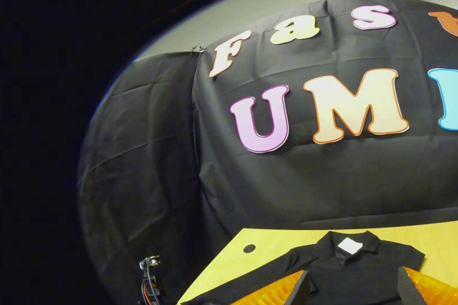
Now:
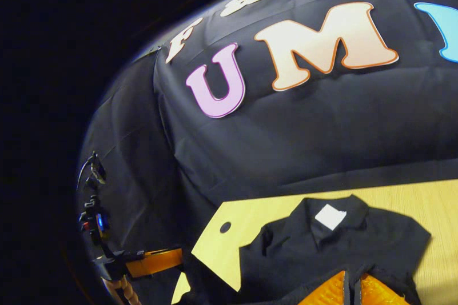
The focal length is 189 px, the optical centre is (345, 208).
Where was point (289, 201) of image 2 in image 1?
[313, 233]
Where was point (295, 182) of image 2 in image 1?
[315, 220]
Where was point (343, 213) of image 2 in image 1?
[360, 244]
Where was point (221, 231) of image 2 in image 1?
[245, 251]
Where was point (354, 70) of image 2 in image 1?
[376, 135]
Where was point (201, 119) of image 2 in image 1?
[238, 149]
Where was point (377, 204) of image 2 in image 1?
[384, 238]
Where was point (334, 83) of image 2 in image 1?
[359, 143]
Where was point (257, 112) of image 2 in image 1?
[293, 156]
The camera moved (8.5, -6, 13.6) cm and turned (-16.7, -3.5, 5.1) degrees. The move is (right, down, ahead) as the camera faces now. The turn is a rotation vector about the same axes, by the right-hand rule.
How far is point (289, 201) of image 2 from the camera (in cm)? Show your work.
Match in image 1: (313, 233)
Lens distortion: small
Without the rotation = (313, 233) rotated by (16.7, 3.5, -5.1) degrees = (325, 180)
Disparity in x = 325 - 289 = 36 px
Pixels from centre = 325 - 345 = -20 px
Depth = (focal length * move right - pixels from centre * move ahead) / disparity = (189 * 8.5 - (-20) * 13.6) / 36 = (1606.5 - (-272)) / 36 = 1878.5 / 36 = 52.2 cm
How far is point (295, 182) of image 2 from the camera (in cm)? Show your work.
Match in image 1: (315, 220)
Lens distortion: too large to triangulate
Estimated depth: about 66.4 cm
